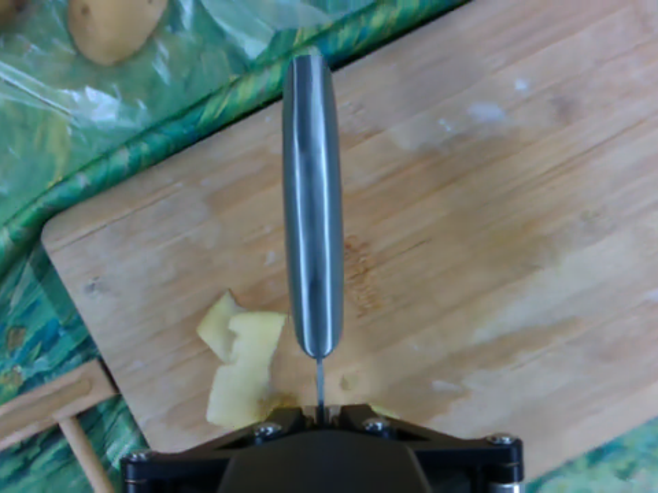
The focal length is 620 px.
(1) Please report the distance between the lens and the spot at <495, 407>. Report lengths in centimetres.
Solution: 31.3
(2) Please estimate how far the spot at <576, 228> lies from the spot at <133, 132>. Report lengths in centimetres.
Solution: 23.0
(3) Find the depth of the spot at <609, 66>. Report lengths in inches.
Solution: 12.2
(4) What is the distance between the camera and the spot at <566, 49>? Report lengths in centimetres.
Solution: 31.0
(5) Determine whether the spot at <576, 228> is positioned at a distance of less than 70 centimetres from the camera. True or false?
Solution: True
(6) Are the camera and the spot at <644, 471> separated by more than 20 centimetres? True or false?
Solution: True
